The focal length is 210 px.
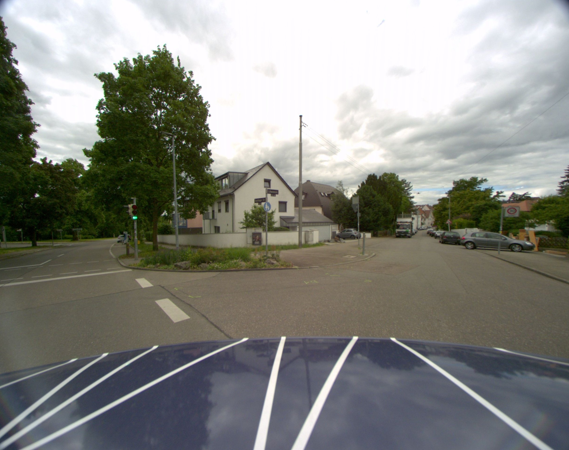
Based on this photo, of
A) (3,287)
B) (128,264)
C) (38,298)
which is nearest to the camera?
(38,298)

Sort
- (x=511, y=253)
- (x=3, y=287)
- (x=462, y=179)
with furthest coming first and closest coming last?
(x=462, y=179)
(x=511, y=253)
(x=3, y=287)

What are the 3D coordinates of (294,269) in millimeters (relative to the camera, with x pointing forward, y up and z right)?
(8194, -1739, 366)

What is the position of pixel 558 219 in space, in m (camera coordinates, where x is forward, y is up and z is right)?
(21.99, 0.56, 28.15)

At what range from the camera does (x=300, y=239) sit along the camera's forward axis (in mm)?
16577

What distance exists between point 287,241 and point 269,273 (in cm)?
843

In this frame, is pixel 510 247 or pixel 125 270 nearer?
pixel 125 270

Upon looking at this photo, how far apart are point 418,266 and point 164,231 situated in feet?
101

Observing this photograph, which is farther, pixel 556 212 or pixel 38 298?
pixel 556 212

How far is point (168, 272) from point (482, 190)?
72756 millimetres

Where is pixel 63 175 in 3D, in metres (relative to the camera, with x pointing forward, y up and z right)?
(32.91, 7.60, -34.06)

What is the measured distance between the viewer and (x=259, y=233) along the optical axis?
594 inches

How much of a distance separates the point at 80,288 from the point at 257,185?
60.6 feet

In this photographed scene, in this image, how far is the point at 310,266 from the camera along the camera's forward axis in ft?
29.1

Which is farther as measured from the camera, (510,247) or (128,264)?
(510,247)

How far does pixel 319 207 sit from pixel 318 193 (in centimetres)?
276

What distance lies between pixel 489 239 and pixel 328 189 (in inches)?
1197

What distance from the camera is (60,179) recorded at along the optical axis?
100.0 feet

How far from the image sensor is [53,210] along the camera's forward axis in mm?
29462

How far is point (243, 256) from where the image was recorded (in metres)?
8.70

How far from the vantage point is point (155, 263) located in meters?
8.70

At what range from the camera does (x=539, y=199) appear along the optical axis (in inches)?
1239

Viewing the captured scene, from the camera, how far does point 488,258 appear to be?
12050mm
